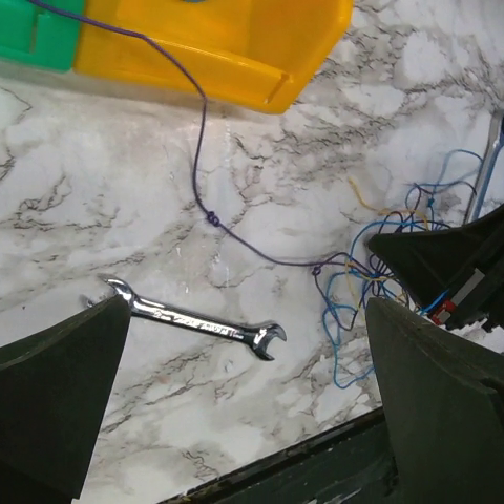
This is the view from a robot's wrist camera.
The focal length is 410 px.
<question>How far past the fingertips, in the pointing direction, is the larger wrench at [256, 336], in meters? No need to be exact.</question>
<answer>The fingertips would draw level with the larger wrench at [256, 336] after a forward move of 0.07 meters.</answer>
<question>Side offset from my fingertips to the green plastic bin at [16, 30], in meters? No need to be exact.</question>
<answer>The arm's lateral step to align the jaws with the green plastic bin at [16, 30] is 0.09 meters to the left.</answer>
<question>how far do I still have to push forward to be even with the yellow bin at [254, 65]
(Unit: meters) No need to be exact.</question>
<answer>The forward offset of the yellow bin at [254, 65] from the gripper's fingertips along the gripper's pointing direction is 0.14 meters.</answer>
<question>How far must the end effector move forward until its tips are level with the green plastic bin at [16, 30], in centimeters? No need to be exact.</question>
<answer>Looking down the gripper's axis, the fingertips are behind the green plastic bin at [16, 30] by 9 centimeters.</answer>
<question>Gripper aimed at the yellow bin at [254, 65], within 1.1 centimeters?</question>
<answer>nope</answer>
